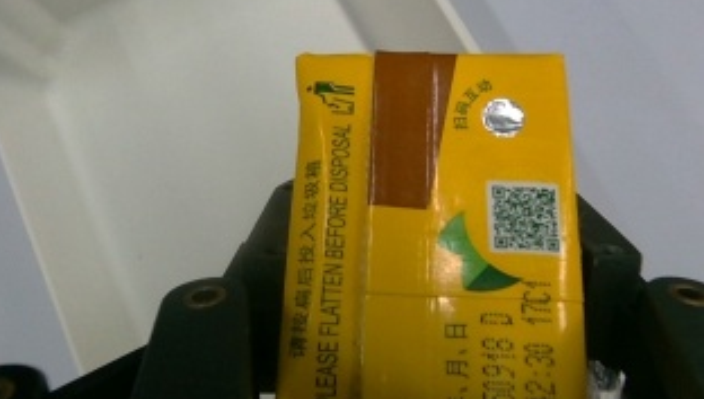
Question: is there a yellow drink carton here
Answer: yes

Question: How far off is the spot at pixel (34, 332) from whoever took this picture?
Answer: ~25.3cm

